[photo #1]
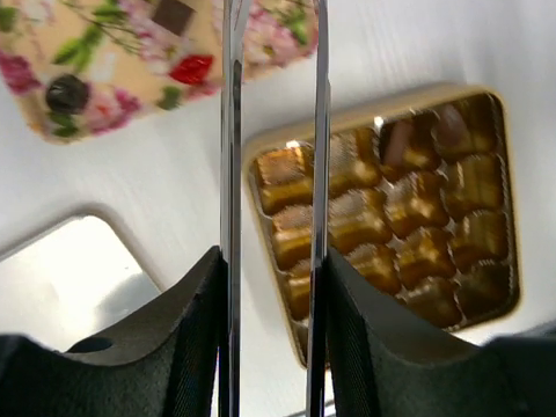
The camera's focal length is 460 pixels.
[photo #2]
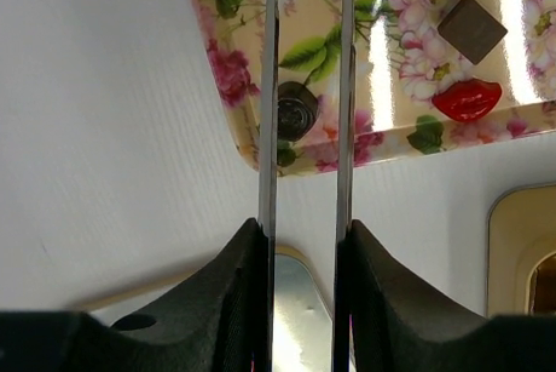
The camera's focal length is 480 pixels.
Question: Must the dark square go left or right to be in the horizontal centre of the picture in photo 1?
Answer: right

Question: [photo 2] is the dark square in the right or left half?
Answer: right

